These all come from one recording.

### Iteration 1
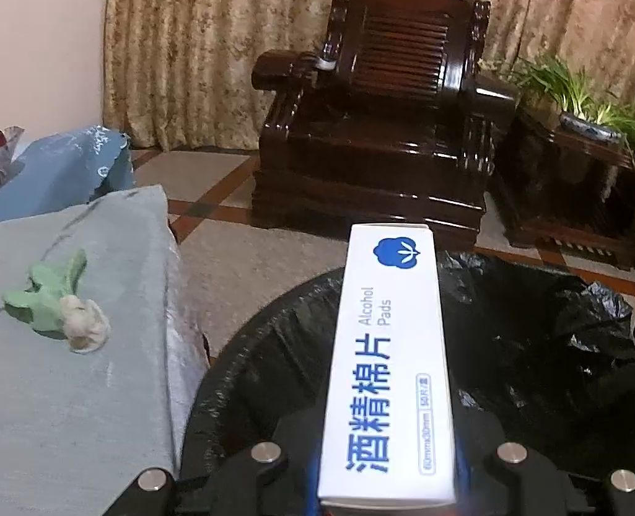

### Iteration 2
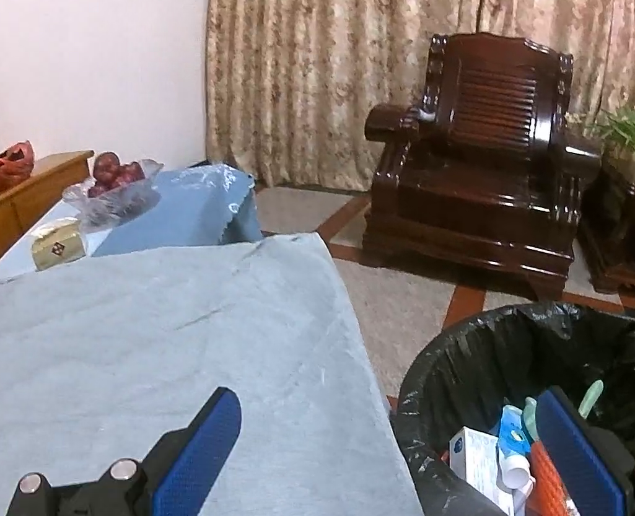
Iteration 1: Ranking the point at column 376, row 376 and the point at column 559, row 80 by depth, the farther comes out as the point at column 559, row 80.
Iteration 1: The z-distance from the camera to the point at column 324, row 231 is 1.4 m.
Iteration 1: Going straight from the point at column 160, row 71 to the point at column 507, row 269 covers 2.3 m.
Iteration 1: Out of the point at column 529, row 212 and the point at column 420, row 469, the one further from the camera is the point at column 529, row 212.
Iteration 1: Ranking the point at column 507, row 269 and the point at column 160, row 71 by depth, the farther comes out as the point at column 160, row 71.
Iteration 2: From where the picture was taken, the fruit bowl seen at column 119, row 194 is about 0.7 m away.
